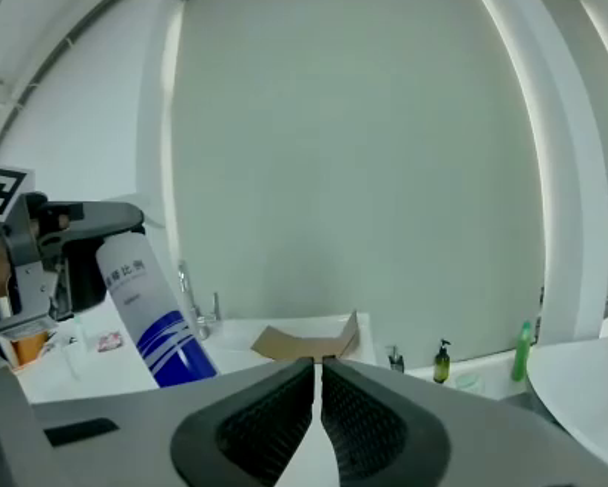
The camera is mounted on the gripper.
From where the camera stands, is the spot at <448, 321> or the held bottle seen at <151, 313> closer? Should be the held bottle seen at <151, 313>.
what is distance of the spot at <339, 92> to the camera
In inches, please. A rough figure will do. 29 in from the camera.
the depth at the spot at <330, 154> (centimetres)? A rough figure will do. Depth: 77 cm.
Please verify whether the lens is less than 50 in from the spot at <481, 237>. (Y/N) Y
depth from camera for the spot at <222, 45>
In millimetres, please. I'd estimate 808 mm.
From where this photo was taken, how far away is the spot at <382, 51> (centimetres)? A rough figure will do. Somewhere near 70 cm.
